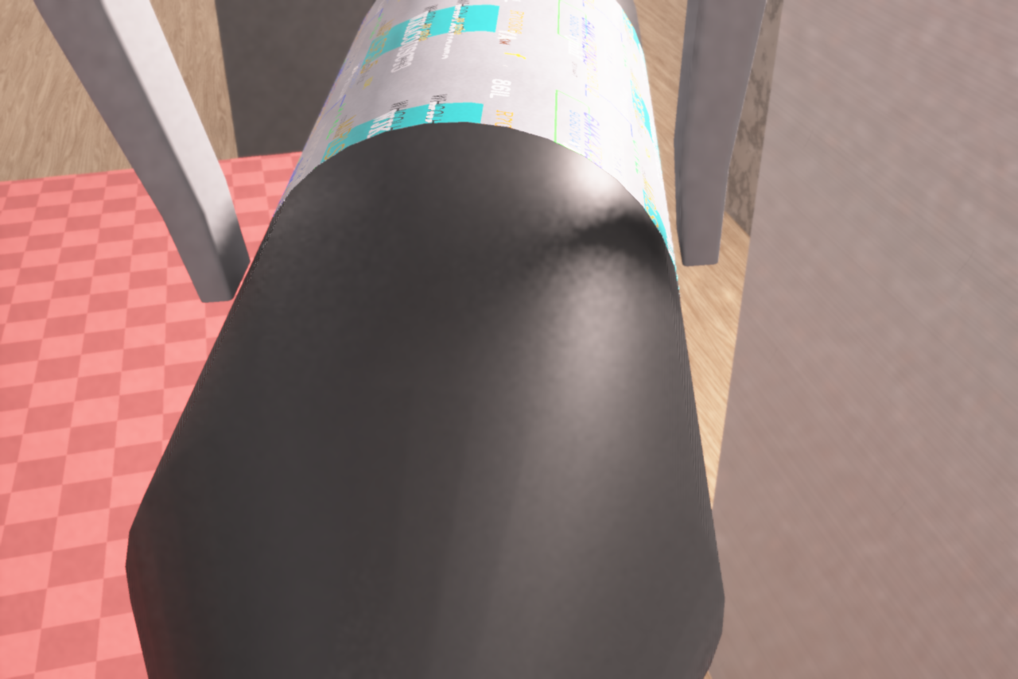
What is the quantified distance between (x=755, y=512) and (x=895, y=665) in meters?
0.28

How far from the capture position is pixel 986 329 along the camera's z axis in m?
0.76

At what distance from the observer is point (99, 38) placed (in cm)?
17.8

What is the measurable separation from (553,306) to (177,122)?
0.09m

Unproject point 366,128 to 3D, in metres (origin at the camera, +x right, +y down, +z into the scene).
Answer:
(-0.027, -0.040, 0.201)

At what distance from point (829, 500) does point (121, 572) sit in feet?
2.34

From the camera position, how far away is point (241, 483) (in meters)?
0.13

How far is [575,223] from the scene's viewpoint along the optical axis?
17.5 centimetres

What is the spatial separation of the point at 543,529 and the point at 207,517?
0.139 feet

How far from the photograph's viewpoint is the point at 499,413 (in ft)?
0.43

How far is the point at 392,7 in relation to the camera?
0.879 ft

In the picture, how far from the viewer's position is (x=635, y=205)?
19.9 centimetres

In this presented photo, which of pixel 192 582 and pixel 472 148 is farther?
pixel 472 148

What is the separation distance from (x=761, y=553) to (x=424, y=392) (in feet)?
3.69

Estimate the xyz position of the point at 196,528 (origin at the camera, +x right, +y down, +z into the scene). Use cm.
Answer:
(-3.9, 2.4, 13.3)

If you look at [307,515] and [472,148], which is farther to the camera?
[472,148]

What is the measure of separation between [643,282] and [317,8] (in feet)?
6.53

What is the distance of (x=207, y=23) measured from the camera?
382.1 centimetres

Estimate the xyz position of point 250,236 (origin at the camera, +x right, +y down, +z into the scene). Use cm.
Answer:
(-19.4, -7.7, 79.3)

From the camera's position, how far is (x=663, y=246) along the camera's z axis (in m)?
0.20
